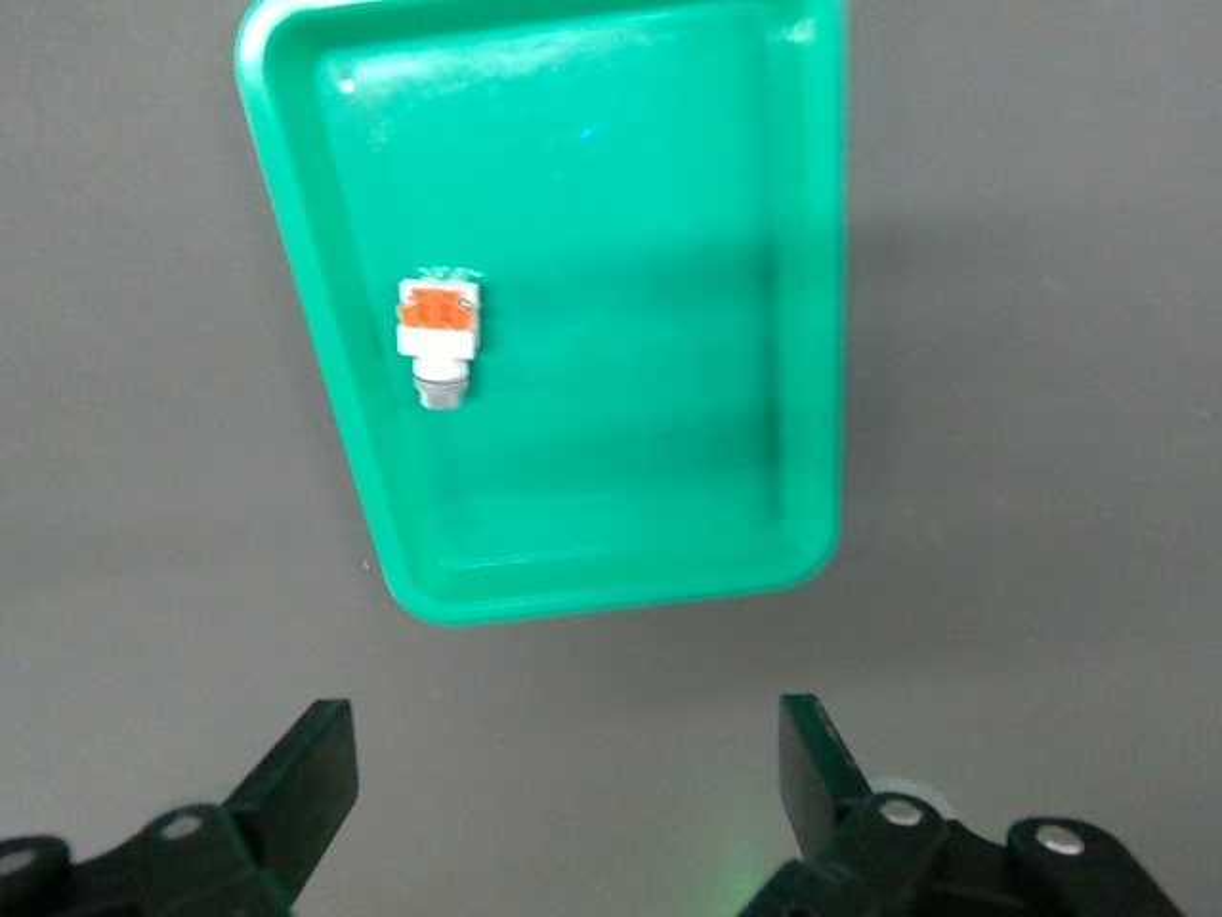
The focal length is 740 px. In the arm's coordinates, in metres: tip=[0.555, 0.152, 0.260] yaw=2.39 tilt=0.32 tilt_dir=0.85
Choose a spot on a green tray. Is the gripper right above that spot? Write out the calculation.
Green tray: at (631, 161)
Going straight down, the gripper lands at: (592, 387)
Offset right in the image ≈ 0.024 m
Offset up in the image ≈ 0.117 m
Image right, in the arm's axes = (cos(yaw), sin(yaw)) = (cos(2.39), sin(2.39)) = (-0.731, 0.683)
Image up, in the arm's axes = (-sin(yaw), cos(yaw)) = (-0.683, -0.731)
Move = offset right × image right + offset up × image up = 0.024 × (-0.731, 0.683) + 0.117 × (-0.683, -0.731) = (-0.097, -0.069) m
New position = tip + move = (0.555, 0.152) + (-0.097, -0.069) = (0.458, 0.083) m
Distance to move = √((-0.097)² + (-0.069)²) = 0.119 m
Lined up (within 0.02 m)? 0.119 ≥ 0.02, so no
